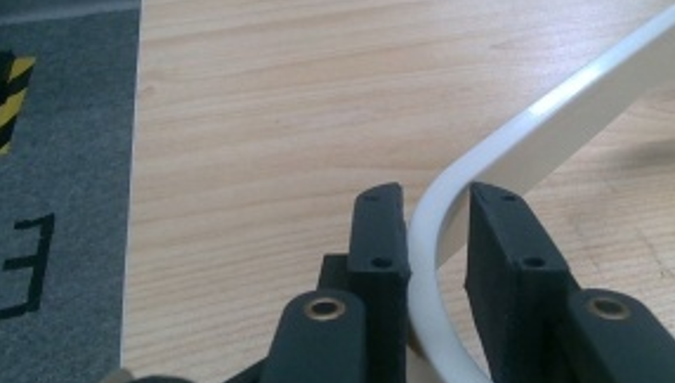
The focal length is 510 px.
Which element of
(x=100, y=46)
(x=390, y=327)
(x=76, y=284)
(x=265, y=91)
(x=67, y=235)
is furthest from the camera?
(x=100, y=46)

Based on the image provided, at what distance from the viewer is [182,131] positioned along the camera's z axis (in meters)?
0.212

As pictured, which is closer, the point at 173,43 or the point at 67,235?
the point at 173,43

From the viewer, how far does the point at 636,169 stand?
0.602 ft

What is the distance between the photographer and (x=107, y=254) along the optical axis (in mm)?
900

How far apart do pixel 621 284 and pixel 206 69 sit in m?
0.189

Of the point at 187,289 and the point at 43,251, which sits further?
the point at 43,251

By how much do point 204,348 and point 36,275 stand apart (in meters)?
0.865

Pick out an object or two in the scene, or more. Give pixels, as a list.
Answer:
- white band [614, 62]

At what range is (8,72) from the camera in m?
1.216

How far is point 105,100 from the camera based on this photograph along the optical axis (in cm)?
114.1

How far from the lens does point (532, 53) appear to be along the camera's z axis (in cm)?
23.0

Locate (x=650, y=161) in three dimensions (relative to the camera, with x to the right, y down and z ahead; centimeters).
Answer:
(11.9, -1.1, 18.5)

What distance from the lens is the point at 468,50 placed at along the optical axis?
233 millimetres

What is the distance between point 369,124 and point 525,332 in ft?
0.474

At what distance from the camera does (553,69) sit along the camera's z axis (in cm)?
22.2

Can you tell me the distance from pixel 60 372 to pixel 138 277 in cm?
73.7

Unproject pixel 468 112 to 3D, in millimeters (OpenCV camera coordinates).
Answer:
(54, -33, 208)
